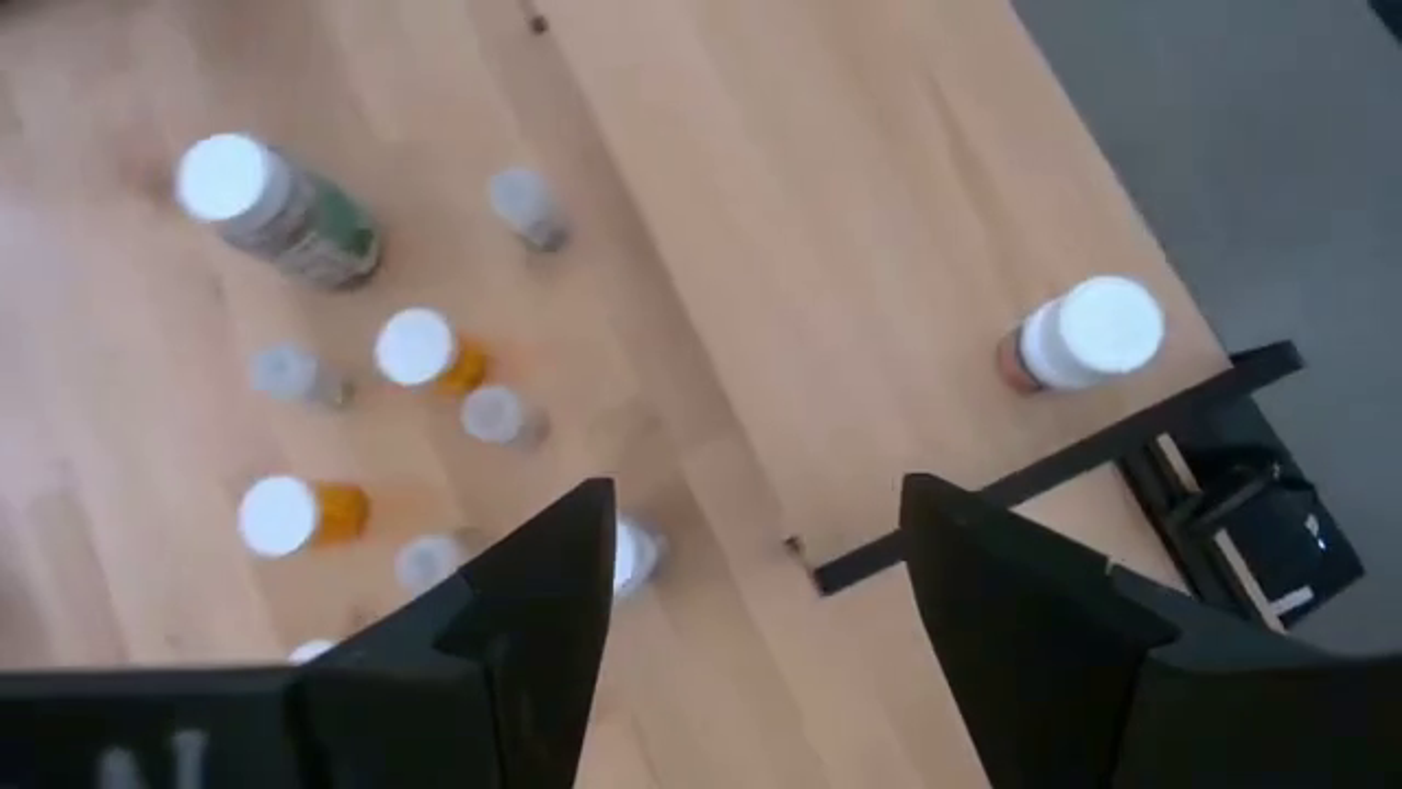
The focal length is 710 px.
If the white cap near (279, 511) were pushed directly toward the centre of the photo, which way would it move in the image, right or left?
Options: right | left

right

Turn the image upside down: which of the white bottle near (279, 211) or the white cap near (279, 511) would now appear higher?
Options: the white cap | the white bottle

the white cap

